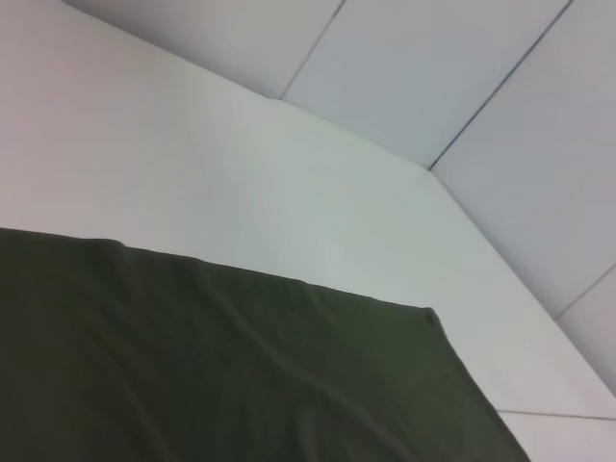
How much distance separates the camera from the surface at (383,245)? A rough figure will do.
30 inches.
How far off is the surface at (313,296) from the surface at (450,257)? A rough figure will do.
16 inches.
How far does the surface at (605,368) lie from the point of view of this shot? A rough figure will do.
35 inches.
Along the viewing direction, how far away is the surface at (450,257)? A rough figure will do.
35 inches.
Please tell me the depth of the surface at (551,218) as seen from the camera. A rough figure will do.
39 inches.
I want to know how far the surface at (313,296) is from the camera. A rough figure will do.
21 inches.
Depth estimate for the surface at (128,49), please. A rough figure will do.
30 inches.
